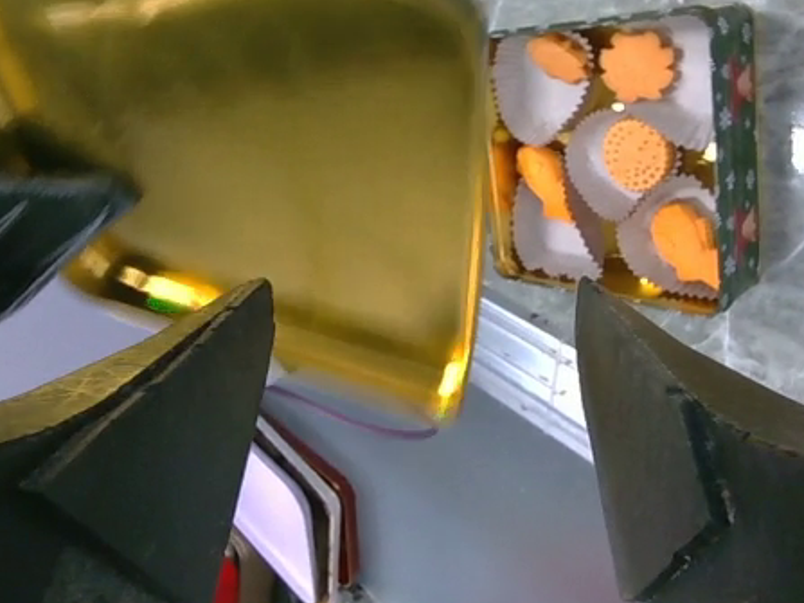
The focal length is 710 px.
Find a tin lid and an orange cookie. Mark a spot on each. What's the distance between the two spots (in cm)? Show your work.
Tin lid: at (285, 90), depth ≈ 19.8 cm
Orange cookie: at (637, 153), depth ≈ 44.1 cm
Difference across the image ≈ 16.5 cm
Depth difference = 44.1 - 19.8 = 24.3 cm
Total distance = √(difference across the image² + depth difference²) = √(16.5² + 24.3²) = 29.4 cm
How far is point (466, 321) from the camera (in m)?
0.23
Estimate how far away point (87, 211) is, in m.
0.26
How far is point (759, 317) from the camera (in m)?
0.43
